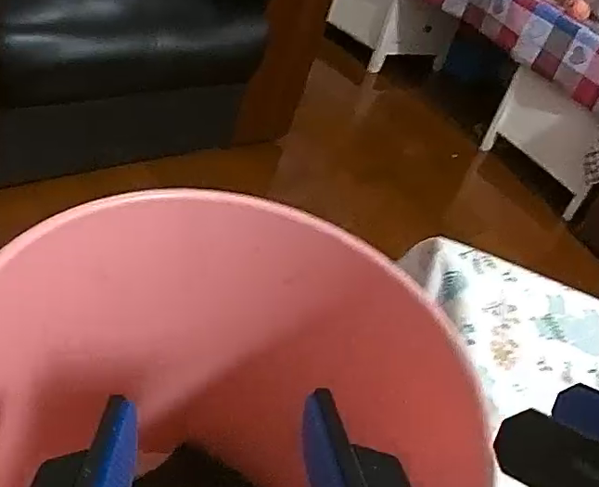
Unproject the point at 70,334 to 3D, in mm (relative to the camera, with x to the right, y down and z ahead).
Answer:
(-113, 45, 265)

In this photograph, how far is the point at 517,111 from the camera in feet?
5.512

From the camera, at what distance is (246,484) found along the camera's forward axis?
1.194 feet

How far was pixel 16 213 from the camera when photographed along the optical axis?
0.955 m

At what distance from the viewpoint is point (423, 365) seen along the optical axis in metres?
0.267

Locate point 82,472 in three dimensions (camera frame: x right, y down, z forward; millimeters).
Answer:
(-36, 39, 87)

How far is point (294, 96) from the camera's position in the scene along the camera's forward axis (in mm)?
1310

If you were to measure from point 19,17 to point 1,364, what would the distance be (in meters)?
0.805

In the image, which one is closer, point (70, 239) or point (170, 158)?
point (70, 239)

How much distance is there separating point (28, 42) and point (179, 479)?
29.31 inches

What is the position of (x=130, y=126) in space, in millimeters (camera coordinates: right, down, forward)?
(-327, -232, 1071)

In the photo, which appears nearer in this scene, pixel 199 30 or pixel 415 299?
pixel 415 299

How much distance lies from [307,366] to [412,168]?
130.6 cm

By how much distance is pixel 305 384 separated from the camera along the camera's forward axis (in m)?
0.321

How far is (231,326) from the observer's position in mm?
322

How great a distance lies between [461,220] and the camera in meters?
1.434

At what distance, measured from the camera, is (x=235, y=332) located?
0.325 meters

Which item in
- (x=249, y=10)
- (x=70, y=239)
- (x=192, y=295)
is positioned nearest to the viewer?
(x=70, y=239)

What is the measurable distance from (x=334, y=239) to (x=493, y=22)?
1.584m

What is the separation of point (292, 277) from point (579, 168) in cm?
153.6

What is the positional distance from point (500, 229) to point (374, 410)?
1.283m

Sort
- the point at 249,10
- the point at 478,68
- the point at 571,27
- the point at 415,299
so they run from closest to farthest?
the point at 415,299
the point at 249,10
the point at 571,27
the point at 478,68

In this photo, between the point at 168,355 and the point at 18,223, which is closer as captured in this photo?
the point at 168,355
